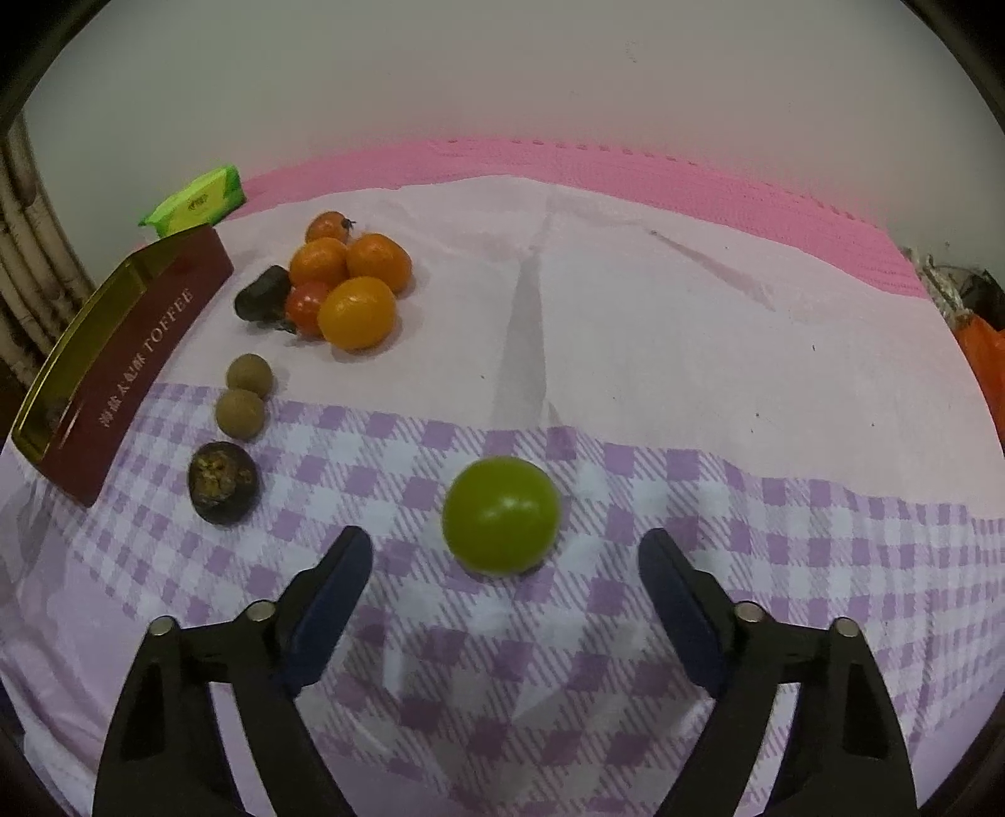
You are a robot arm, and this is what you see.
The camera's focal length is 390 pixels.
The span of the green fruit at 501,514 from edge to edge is 3.5 cm.
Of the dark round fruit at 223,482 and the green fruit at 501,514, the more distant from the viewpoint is the dark round fruit.
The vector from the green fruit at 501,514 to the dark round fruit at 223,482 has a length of 11.5 cm.
